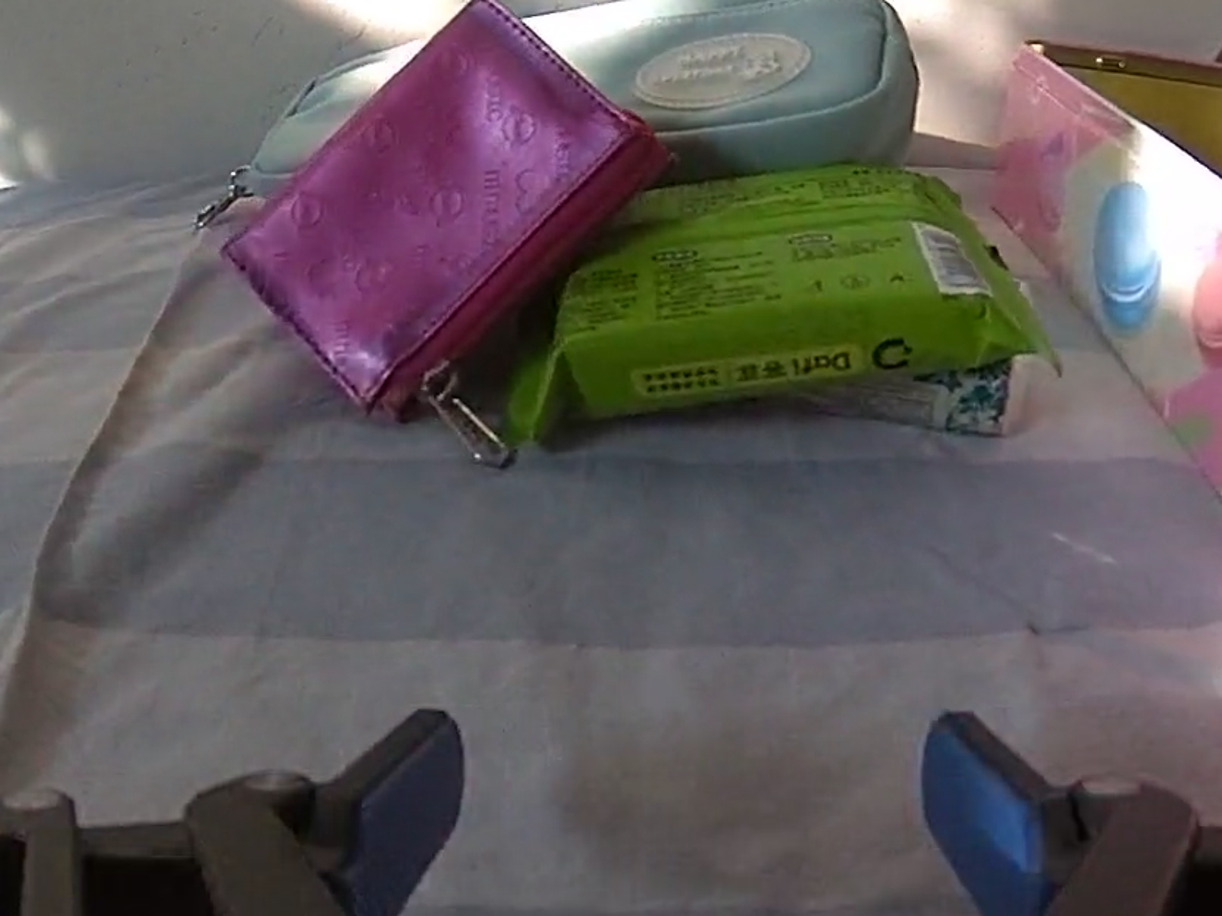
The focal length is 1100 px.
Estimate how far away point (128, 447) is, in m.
0.254
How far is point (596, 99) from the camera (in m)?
0.263
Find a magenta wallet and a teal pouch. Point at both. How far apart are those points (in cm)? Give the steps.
Magenta wallet: at (465, 185), depth ≈ 26.4 cm
Teal pouch: at (752, 80), depth ≈ 31.5 cm
Offset in the image plane ≈ 8.8 cm
Depth offset = 31.5 − 26.4 = 5.1 cm
Straight-line distance = √(offset in the image plane² + depth offset²) = √(8.8² + 5.1²) = 10.2 cm
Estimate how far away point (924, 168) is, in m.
0.476
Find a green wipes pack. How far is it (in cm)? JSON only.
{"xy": [752, 285], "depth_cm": 25.7}
